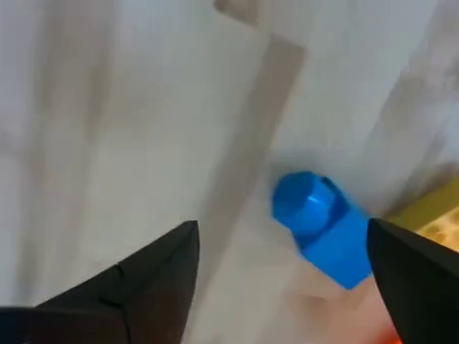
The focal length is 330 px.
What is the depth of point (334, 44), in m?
0.141
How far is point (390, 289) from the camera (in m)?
0.092
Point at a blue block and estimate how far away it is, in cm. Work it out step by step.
Location: (314, 209)
Endpoints: (301, 252), (349, 201)
Size in the image = √((349 − 301)² + (252 − 201)²) = 70 px
Real size ≈ 3.1 cm
Distance from the camera = focal length × real size / size in the image = 330 × 3.1 / 70 = 14.6 cm
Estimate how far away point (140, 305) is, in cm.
6.4
